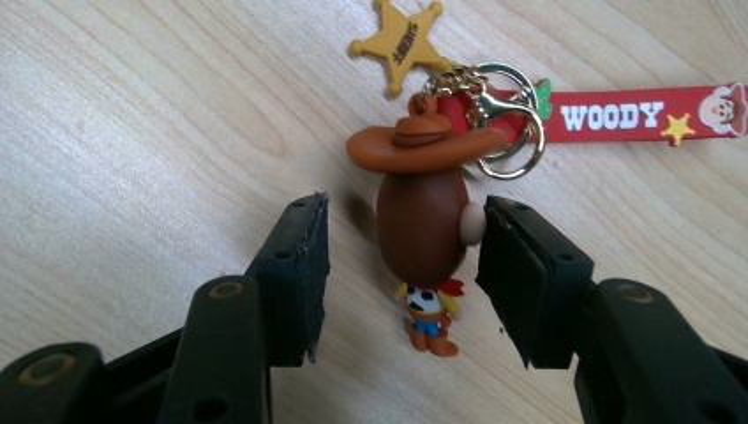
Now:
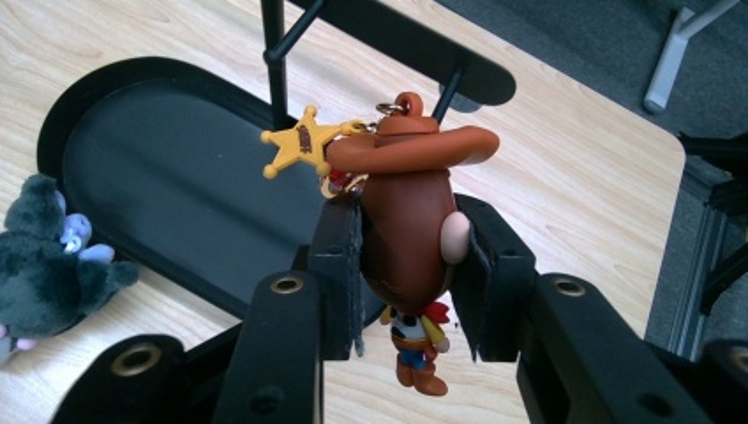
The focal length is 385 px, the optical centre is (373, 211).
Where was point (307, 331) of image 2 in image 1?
on the gripper
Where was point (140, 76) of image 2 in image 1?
out of view
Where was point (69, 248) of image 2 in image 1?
out of view
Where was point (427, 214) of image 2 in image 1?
moved
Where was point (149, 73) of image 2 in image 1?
out of view
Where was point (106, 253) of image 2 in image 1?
out of view
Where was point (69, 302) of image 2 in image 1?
out of view
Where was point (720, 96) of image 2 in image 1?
out of view
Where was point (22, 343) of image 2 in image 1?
out of view
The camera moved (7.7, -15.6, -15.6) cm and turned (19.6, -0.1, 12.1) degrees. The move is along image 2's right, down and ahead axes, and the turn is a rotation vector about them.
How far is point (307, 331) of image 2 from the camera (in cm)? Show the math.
Match in image 1: it moves with the camera, so can't triangulate
Estimated depth ≈ 5.9 cm
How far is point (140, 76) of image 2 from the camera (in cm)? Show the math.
Match in image 1: out of view, so can't triangulate
Estimated depth ≈ 32.2 cm
